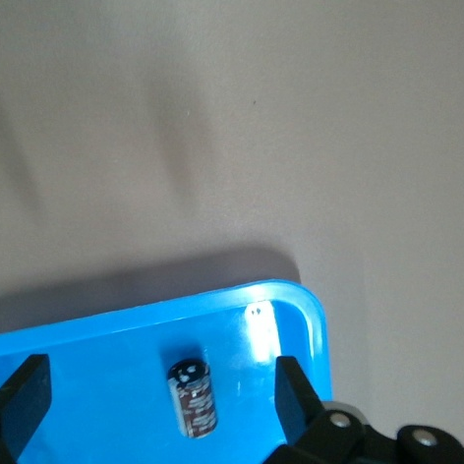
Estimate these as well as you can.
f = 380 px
From the image, estimate how long the dark capacitor located at column 193, row 395 really is. Roughly is fine.
5 cm or so.
need width of the dark capacitor located at column 193, row 395
Roughly is fine.
Something like 3 cm.
the depth at the dark capacitor located at column 193, row 395? Roughly is fine.
I'd say 25 cm.
What's the range from the camera to the blue tray located at column 96, row 351? Roughly is fine.
Estimated at 27 cm.
